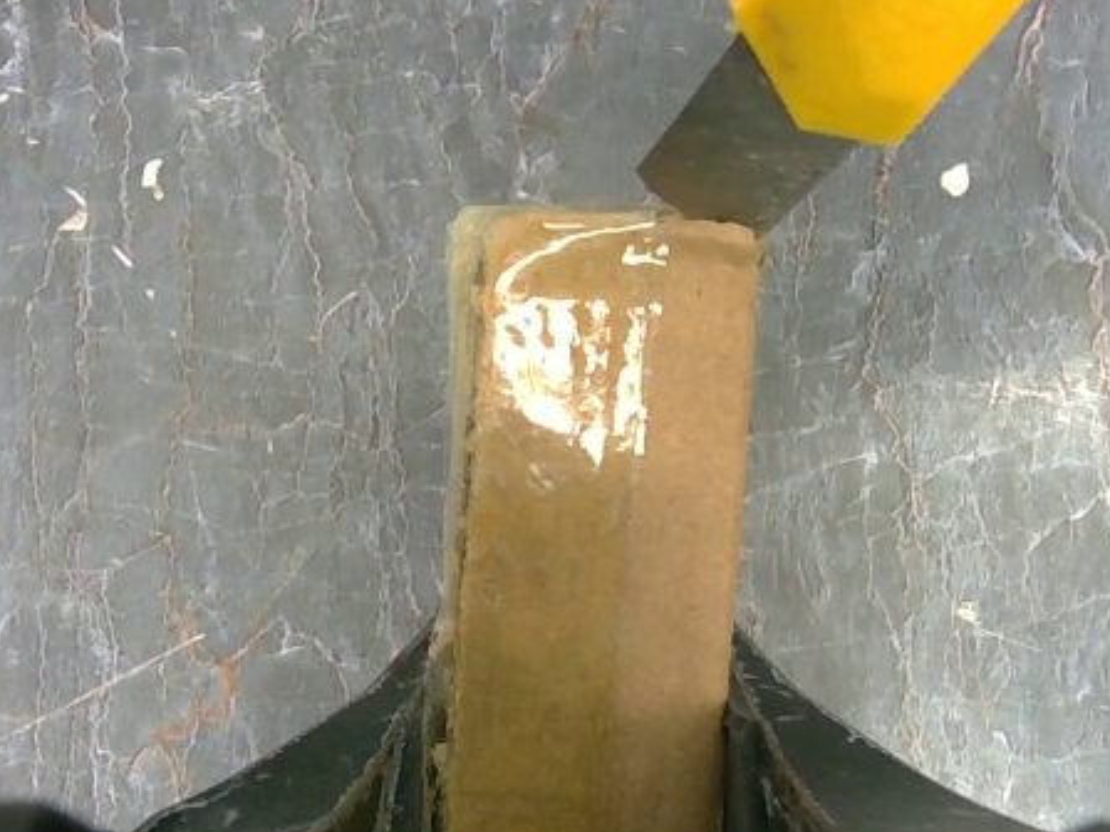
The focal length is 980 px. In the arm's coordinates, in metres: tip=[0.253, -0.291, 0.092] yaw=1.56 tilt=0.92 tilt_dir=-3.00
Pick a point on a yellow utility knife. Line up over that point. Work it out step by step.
Yellow utility knife: pixel (863, 13)
Going straight down, the gripper lands at: (584, 639)
Error right in the image ≈ 0.037 m
Error up in the image ≈ 0.055 m
Image right, in the arm's axes = (cos(yaw), sin(yaw)) = (cos(1.56), sin(1.56)) = (0.011, 1.000)
Image up, in the arm's axes = (-sin(yaw), cos(yaw)) = (-1.000, 0.011)
Move = error right × image right + error up × image up = 0.037 × (0.011, 1.000) + 0.055 × (-1.000, 0.011) = (-0.055, 0.038) m
Target = tip + move = (0.253, -0.291) + (-0.055, 0.038) = (0.198, -0.253) m
Length of the move = √((-0.055)² + 0.038²) = 0.067 m
Lined up already (within 0.02 m)? 0.067 ≥ 0.02, so no
